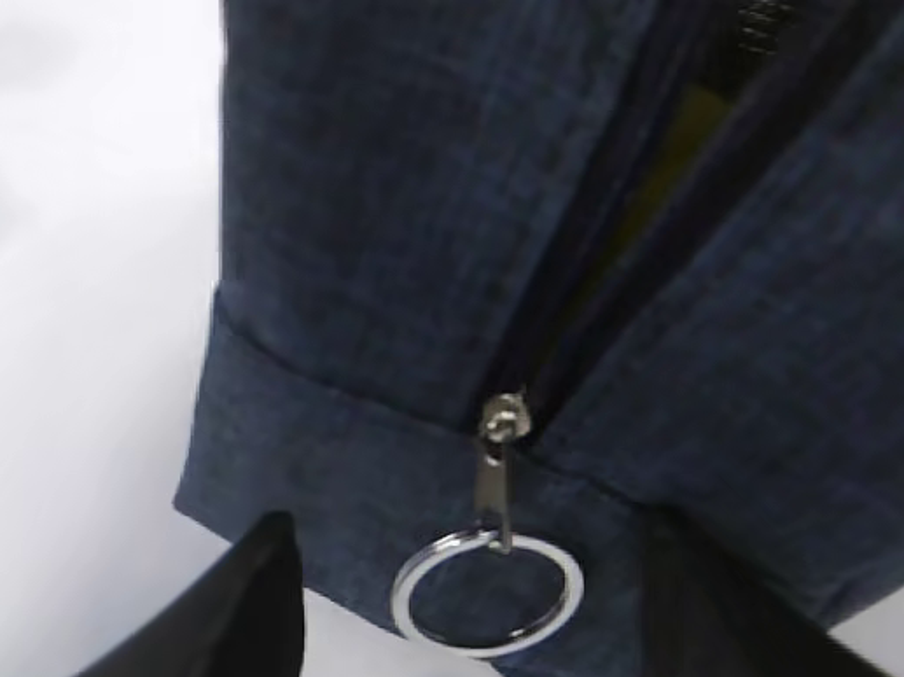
What is the lateral distance, with direction, from the gripper tips to the zipper slider @ (507,420)? In meters, please.
0.006 m right

How far is it, along the gripper's heading, from the fingertips to the zipper slider @ (507,420)? In meters, please.
0.005 m

